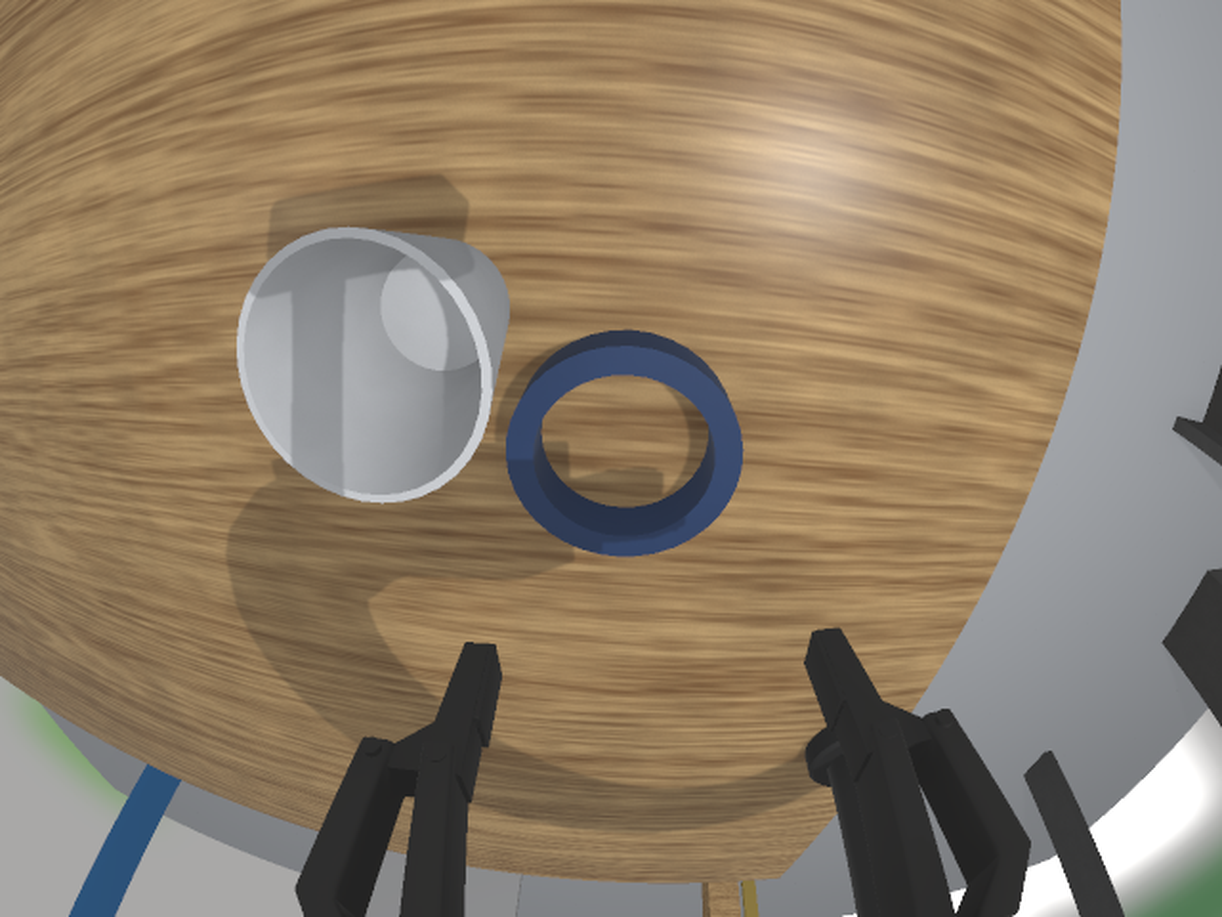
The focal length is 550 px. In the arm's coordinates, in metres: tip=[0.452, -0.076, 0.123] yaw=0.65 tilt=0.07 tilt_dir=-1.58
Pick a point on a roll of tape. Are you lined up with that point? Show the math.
Roll of tape: at (625, 520)
Spot straight below the gripper: (647, 437)
Offset right in the image ≈ -0.010 m
Offset up in the image ≈ -0.038 m
Image right, in the arm's axes = (cos(yaw), sin(yaw)) = (cos(0.65), sin(0.65)) = (0.796, 0.605)
Image up, in the arm's axes = (-sin(yaw), cos(yaw)) = (-0.605, 0.796)
Move = offset right * image right + offset up * image up = -0.010 * (0.796, 0.605) + (-0.038) * (-0.605, 0.796) = (0.015, -0.036) m
Goal = tip + move = (0.452, -0.076) + (0.015, -0.036) = (0.467, -0.112) m
Distance to move = sqrt(0.015^2 + (-0.036)^2) = 0.039 m
Lined up (within 0.02 m)? 0.039 >= 0.02, so no
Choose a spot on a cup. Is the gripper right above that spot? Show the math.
Cup: at (373, 358)
Spot straight below the gripper: (647, 437)
Offset right in the image ≈ -0.113 m
Offset up in the image ≈ 0.047 m
Image right, in the arm's axes = (cos(yaw), sin(yaw)) = (cos(0.65), sin(0.65)) = (0.796, 0.605)
Image up, in the arm's axes = (-sin(yaw), cos(yaw)) = (-0.605, 0.796)
Move = offset right * image right + offset up * image up = -0.113 * (0.796, 0.605) + 0.047 * (-0.605, 0.796) = (-0.118, -0.031) m
Goal = tip + move = (0.452, -0.076) + (-0.118, -0.031) = (0.334, -0.107) m
Distance to move = sqrt((-0.118)^2 + (-0.031)^2) = 0.122 m
Lined up (within 0.02 m)? 0.122 >= 0.02, so no
